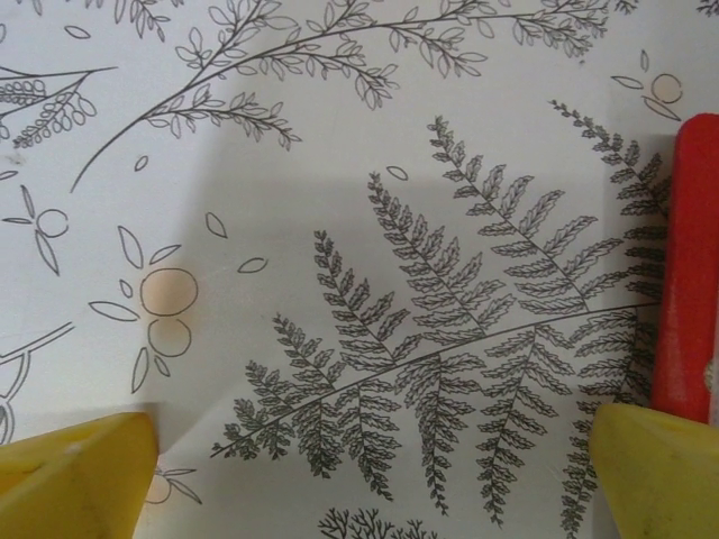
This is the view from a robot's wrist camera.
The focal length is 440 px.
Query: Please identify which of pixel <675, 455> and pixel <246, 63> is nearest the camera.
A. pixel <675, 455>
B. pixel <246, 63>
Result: A.
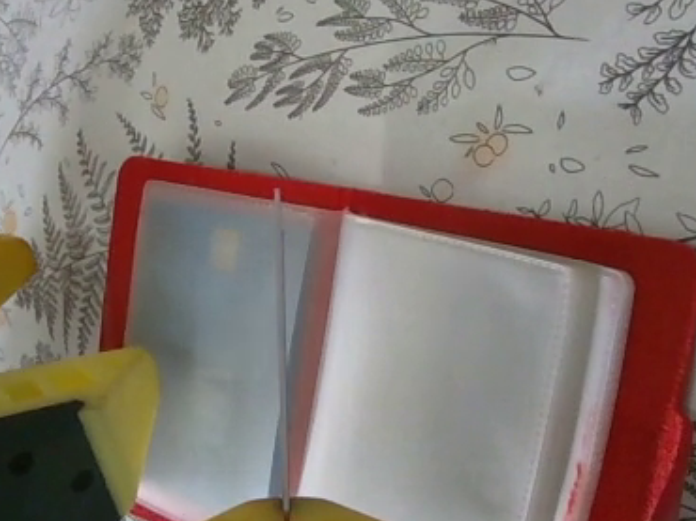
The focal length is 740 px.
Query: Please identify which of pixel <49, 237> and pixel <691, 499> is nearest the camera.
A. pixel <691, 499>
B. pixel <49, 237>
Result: A.
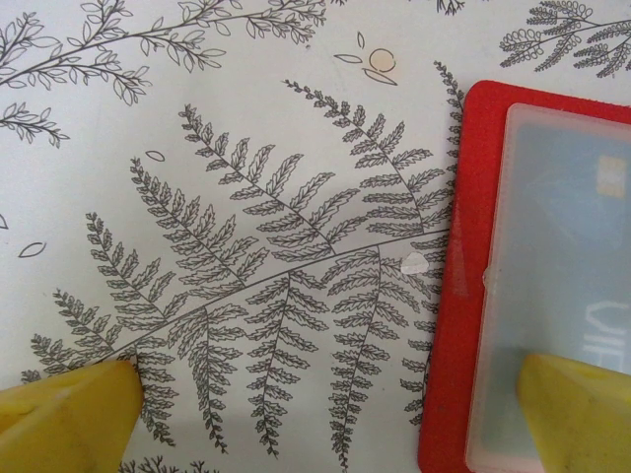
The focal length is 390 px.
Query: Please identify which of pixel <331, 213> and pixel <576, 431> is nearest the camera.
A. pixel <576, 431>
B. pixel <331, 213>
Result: A.
